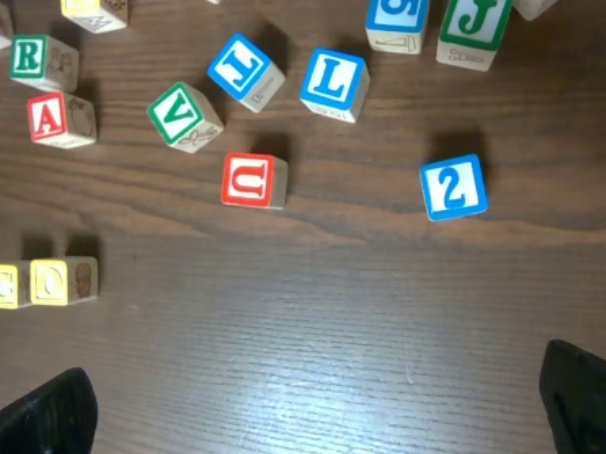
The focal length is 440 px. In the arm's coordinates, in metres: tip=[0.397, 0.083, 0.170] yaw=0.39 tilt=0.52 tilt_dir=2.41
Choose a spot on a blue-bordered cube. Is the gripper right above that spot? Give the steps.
Blue-bordered cube: at (452, 178)
Going straight down, the gripper lands at: (374, 300)
Offset right in the image ≈ 0.042 m
Offset up in the image ≈ 0.068 m
Image right, in the arm's axes = (cos(yaw), sin(yaw)) = (cos(0.39), sin(0.39)) = (0.925, 0.380)
Image up, in the arm's axes = (-sin(yaw), cos(yaw)) = (-0.380, 0.925)
Move = offset right * image right + offset up * image up = 0.042 * (0.925, 0.380) + 0.068 * (-0.380, 0.925) = (0.013, 0.079) m
Goal = tip + move = (0.397, 0.083) + (0.013, 0.079) = (0.410, 0.162) m
Distance to move = sqrt(0.013^2 + 0.079^2) = 0.080 m
Lined up (within 0.02 m)? 0.080 >= 0.02, so no
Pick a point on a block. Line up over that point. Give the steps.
Block: at (244, 72)
Going straight down, the gripper lands at: (374, 300)
Offset right in the image ≈ -0.071 m
Offset up in the image ≈ 0.132 m
Image right, in the arm's axes = (cos(yaw), sin(yaw)) = (cos(0.39), sin(0.39)) = (0.925, 0.380)
Image up, in the arm's axes = (-sin(yaw), cos(yaw)) = (-0.380, 0.925)
Move = offset right * image right + offset up * image up = -0.071 * (0.925, 0.380) + 0.132 * (-0.380, 0.925) = (-0.116, 0.095) m
Goal = tip + move = (0.397, 0.083) + (-0.116, 0.095) = (0.281, 0.178) m
Distance to move = sqrt((-0.116)^2 + 0.095^2) = 0.150 m
Already lined up (within 0.02 m)? 0.150 >= 0.02, so no
